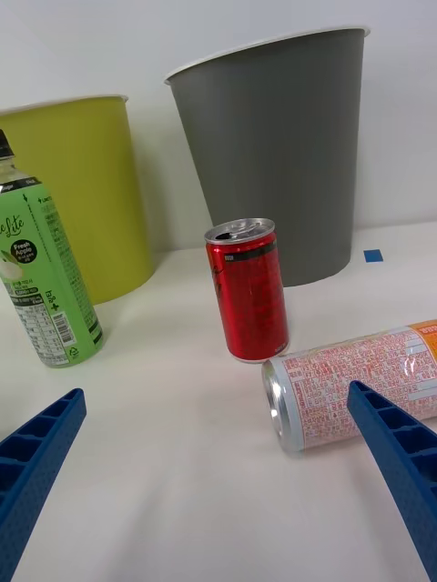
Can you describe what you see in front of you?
A white surface holds a green bottle, an upright red can and a can on its side, with a yellow-green bin and a gray bin behind them.

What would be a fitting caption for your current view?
Drinks and two bins on a white table

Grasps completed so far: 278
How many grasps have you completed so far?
278 grasps

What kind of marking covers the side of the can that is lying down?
It is covered in dense lines of small reddish print on a pale background.

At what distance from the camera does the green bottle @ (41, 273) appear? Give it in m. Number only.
0.291

